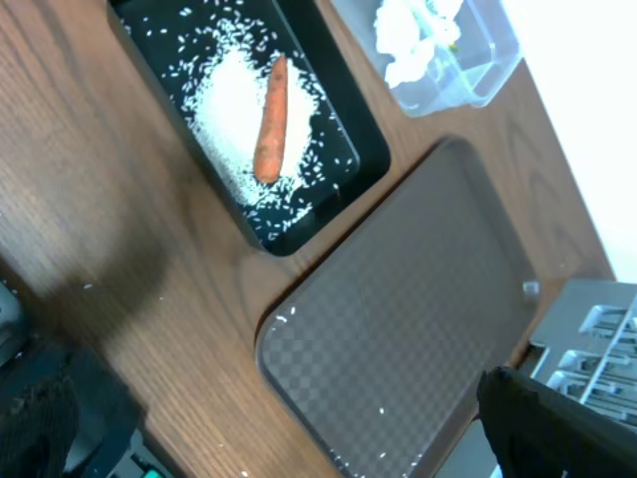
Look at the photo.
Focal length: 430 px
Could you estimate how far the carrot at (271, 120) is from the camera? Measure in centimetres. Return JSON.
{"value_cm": 40.5}

